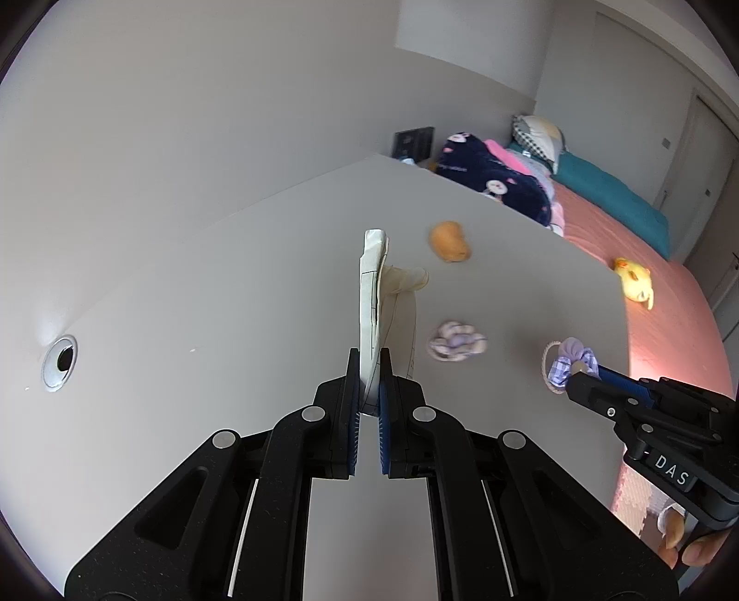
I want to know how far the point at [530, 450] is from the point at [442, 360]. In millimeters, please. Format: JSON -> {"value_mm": 152}
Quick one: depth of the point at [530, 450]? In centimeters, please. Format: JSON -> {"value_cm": 5.9}
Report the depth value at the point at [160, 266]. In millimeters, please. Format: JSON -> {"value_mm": 242}
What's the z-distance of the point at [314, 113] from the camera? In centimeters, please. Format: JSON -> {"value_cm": 32.6}
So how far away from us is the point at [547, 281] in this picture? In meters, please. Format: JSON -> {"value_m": 0.294}
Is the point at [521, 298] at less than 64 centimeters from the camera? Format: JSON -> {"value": true}
